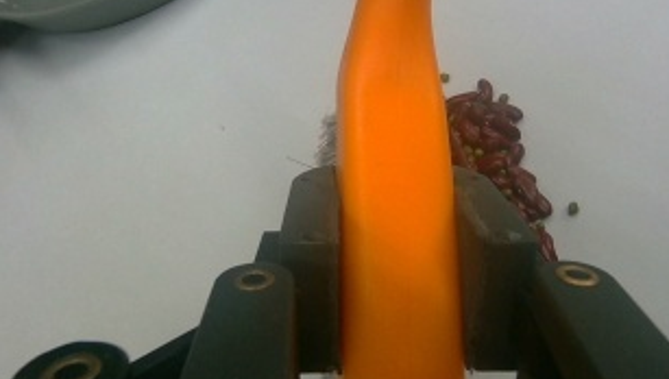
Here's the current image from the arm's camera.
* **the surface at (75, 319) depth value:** 225 millimeters.
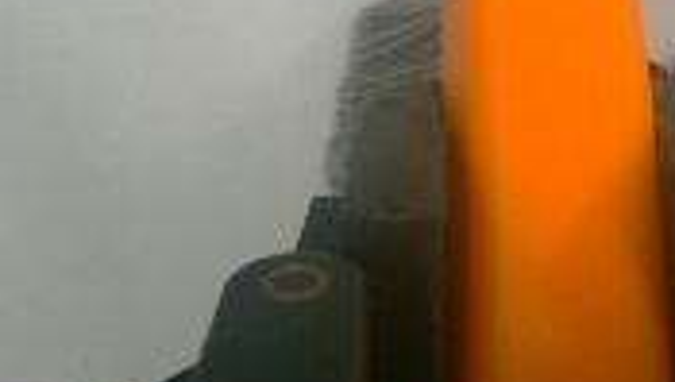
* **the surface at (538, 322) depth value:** 81 millimeters.
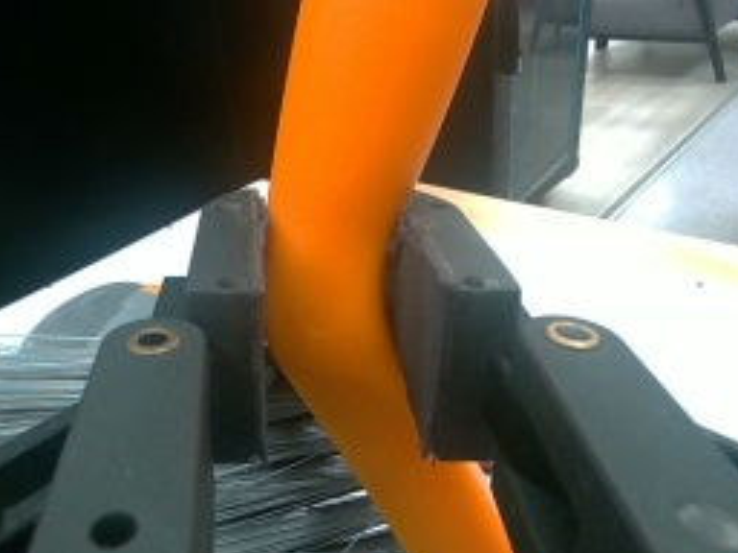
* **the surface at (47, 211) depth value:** 1056 millimeters.
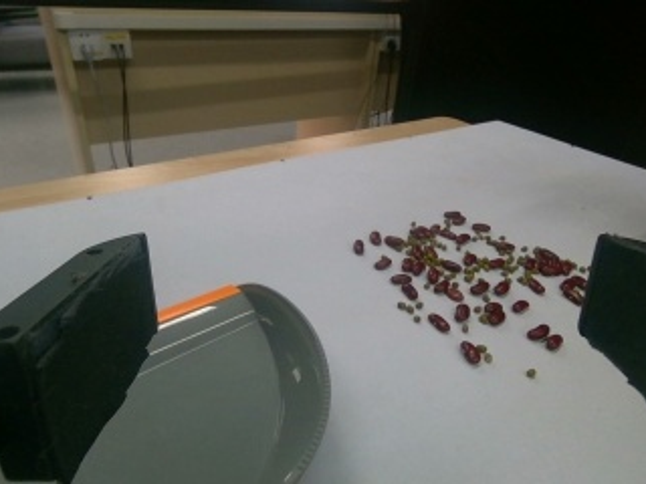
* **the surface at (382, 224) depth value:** 381 millimeters.
